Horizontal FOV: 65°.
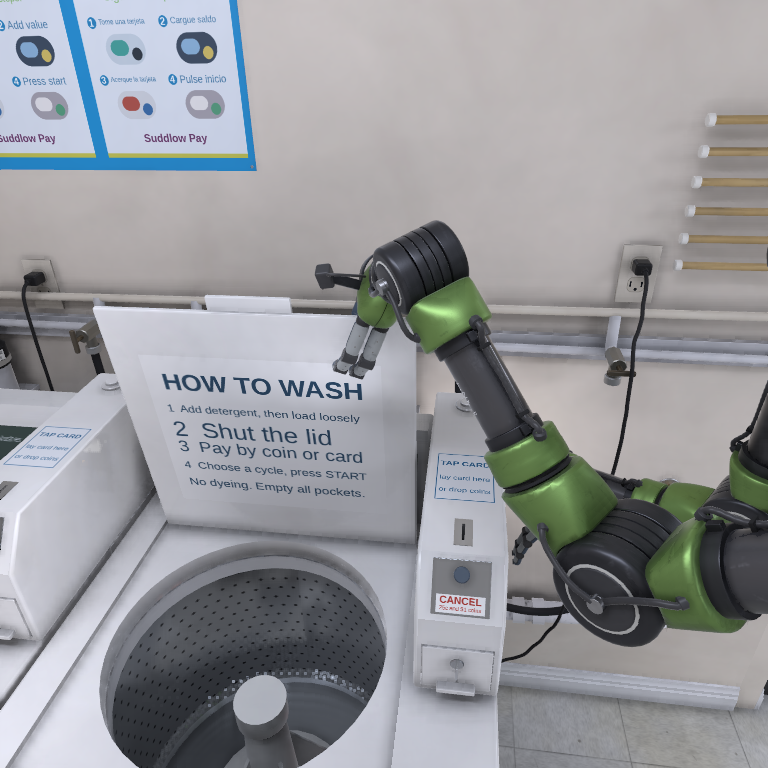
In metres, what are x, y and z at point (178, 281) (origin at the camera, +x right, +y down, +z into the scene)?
(-0.444, -0.222, 1.303)

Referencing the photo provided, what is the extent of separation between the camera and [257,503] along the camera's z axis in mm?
1040

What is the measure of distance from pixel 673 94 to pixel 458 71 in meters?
0.36

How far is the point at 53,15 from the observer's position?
3.530 ft

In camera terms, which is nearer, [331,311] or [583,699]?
[331,311]

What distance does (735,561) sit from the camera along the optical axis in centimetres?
44.7

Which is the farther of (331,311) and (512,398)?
(331,311)

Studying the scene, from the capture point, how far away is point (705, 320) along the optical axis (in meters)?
1.19

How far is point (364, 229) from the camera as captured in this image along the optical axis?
119.2 centimetres

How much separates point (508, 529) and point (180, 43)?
1265 millimetres

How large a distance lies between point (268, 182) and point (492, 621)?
34.86 inches

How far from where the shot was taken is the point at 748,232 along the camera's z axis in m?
1.10

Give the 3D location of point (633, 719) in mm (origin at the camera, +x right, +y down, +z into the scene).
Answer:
(705, 948, 1701)

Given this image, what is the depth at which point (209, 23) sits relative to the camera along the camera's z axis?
3.441 feet

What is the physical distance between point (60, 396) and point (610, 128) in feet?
3.74

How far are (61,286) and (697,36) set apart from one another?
1326 mm

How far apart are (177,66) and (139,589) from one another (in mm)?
915

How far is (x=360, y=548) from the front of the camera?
104.8cm

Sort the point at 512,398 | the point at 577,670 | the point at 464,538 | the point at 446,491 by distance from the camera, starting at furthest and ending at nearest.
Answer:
the point at 577,670 > the point at 446,491 > the point at 464,538 > the point at 512,398

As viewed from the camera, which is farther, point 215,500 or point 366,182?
point 366,182

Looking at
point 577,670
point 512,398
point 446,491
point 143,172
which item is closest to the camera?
point 512,398

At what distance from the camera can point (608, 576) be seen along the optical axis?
506 mm

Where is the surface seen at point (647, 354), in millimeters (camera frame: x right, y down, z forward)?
(526, -59, 1202)
